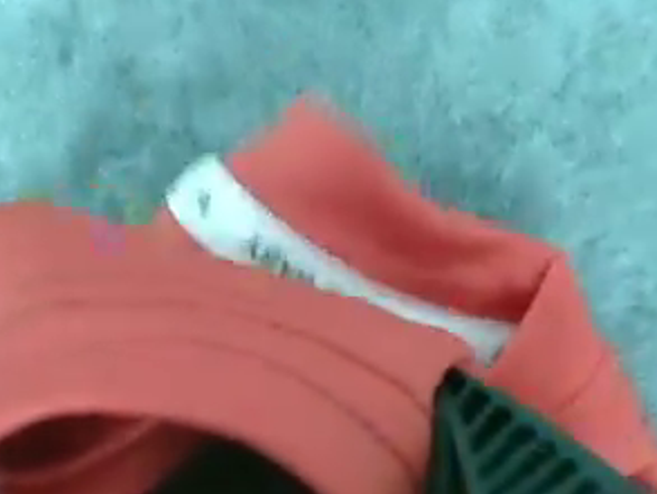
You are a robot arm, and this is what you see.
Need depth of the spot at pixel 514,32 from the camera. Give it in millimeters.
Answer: 190 millimeters
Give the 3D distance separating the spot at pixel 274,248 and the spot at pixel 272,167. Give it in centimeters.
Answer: 1.3 centimeters
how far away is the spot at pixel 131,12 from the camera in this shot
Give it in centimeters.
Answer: 19.4 centimeters
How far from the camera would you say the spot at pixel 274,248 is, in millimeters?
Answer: 157 millimeters
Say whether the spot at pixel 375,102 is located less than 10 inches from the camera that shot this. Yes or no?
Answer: yes
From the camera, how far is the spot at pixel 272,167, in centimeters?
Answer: 15.9 centimeters
